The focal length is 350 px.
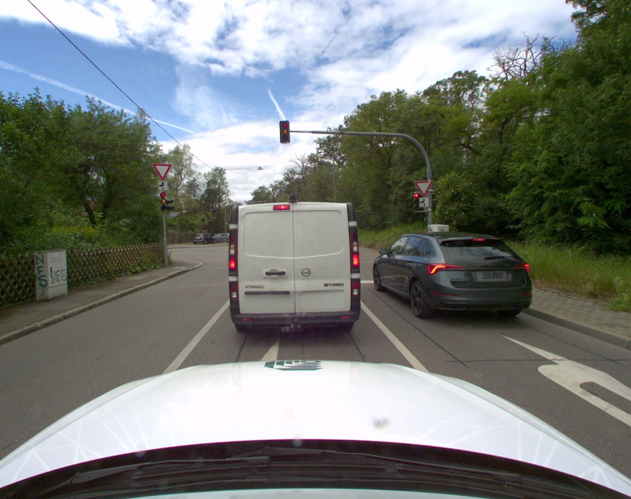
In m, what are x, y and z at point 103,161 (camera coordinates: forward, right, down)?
(13.40, -8.81, -3.57)

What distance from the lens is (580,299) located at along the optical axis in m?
6.95

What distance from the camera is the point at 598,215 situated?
11.5 metres

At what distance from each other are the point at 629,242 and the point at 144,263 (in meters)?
16.7

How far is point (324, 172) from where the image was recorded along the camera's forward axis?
2692 inches

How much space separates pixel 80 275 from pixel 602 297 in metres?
12.2

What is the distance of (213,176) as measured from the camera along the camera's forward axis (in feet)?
216

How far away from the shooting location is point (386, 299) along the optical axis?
7.70 m

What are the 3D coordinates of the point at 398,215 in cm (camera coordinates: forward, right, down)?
(2861, 652, -276)

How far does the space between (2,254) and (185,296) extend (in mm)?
4435

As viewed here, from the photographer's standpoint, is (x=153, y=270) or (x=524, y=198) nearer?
(x=153, y=270)

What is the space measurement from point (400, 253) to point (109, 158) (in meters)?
13.0

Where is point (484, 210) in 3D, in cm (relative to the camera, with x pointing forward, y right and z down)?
(1870, 862, -206)

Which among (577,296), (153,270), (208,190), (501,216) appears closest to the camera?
(577,296)

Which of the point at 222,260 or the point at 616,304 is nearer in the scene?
the point at 616,304

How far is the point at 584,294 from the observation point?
726 centimetres

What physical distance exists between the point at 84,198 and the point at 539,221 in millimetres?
19356

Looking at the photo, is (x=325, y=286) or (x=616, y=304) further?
(x=616, y=304)

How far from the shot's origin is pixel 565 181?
13.9 metres

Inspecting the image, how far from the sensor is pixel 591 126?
1056 cm

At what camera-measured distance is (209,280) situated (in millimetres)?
11218

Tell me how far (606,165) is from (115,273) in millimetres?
16376

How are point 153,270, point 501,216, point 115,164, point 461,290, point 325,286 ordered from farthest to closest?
point 501,216 → point 115,164 → point 153,270 → point 461,290 → point 325,286
